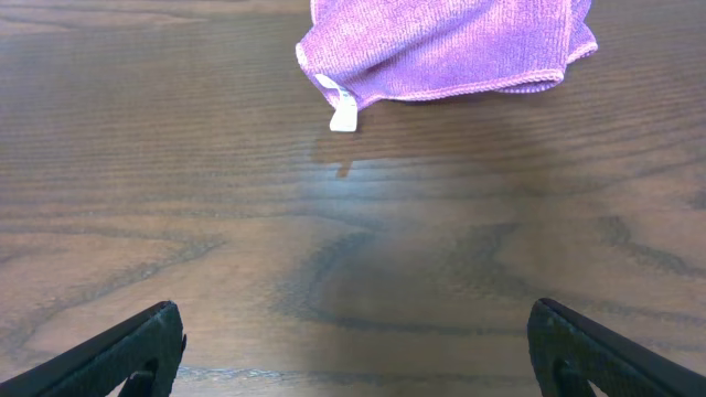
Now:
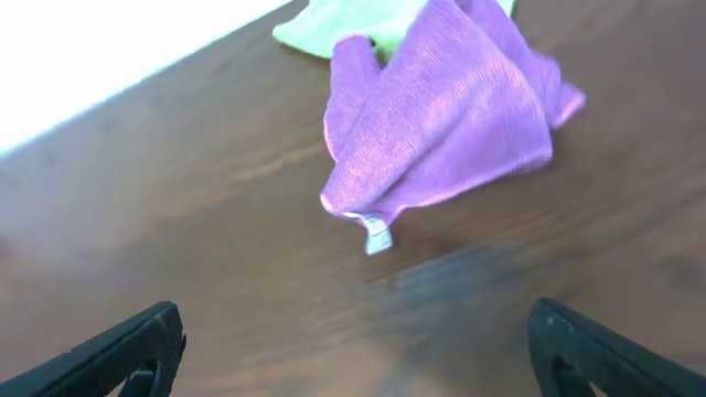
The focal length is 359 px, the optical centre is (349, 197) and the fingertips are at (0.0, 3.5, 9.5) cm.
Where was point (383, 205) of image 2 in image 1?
[358, 87]
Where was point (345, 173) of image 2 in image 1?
[335, 27]
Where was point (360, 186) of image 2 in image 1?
[346, 48]
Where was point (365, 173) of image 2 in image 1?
[358, 34]
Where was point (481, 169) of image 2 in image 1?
[481, 75]
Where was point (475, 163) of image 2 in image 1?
[477, 68]
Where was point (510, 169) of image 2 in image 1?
[512, 83]
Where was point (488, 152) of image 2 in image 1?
[495, 59]
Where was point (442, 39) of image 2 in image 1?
out of view
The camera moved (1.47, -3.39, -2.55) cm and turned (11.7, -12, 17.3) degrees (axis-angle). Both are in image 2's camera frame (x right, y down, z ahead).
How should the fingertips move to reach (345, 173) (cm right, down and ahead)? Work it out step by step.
Match in image 1: (335, 27)
Lens distortion: small
Corrected for the turn = (335, 27) rotated by (-11.7, 12, -17.3) degrees = (372, 109)
Shift in y = 109 − 173 = -64 px
Pixels from centre = 109 − 197 = -88 px
Depth = (focal length × move down − pixels from centre × move ahead) ÷ shift = (359 × (-3.39) − (-88) × (-2.55)) ÷ (-64) = (-1217.01 − 224.4) ÷ (-64) = -1441.41 ÷ (-64) = 22.5 cm
Right of the camera = (x − centre x) × depth ÷ focal length = (345 − 349) × 22.5 ÷ 359 = -0.3 cm
Down from the camera = (y − centre y) × depth ÷ focal length = (173 − 197) × 22.5 ÷ 359 = -1.5 cm
Offset = (right, down, depth) − fingertips = (-0.3, -1.5, 22.5) − (0.0, 3.5, 9.5) = (-0.3, -5.0, 13.0) cm
Would the fingertips close on that exact spot? no
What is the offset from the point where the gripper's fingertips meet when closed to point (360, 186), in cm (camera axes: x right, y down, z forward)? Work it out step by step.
Match in image 1: (346, 48)
Lens distortion: small
Corrected for the turn = (346, 48) rotated by (-11.7, 12, -17.3) degrees = (387, 123)
Shift in y = 123 − 186 = -63 px
Pixels from centre = 123 − 197 = -74 px
Depth = (focal length × move down − pixels from centre × move ahead) ÷ shift = (359 × (-3.39) − (-74) × (-2.55)) ÷ (-63) = (-1217.01 − 188.7) ÷ (-63) = -1405.71 ÷ (-63) = 22.3 cm
Right of the camera = (x − centre x) × depth ÷ focal length = (360 − 349) × 22.3 ÷ 359 = 0.7 cm
Down from the camera = (y − centre y) × depth ÷ focal length = (186 − 197) × 22.3 ÷ 359 = -0.7 cm
Offset = (right, down, depth) − fingertips = (0.7, -0.7, 22.3) − (0.0, 3.5, 9.5) = (0.7, -4.2, 12.8) cm
Would the fingertips close on that exact spot? no
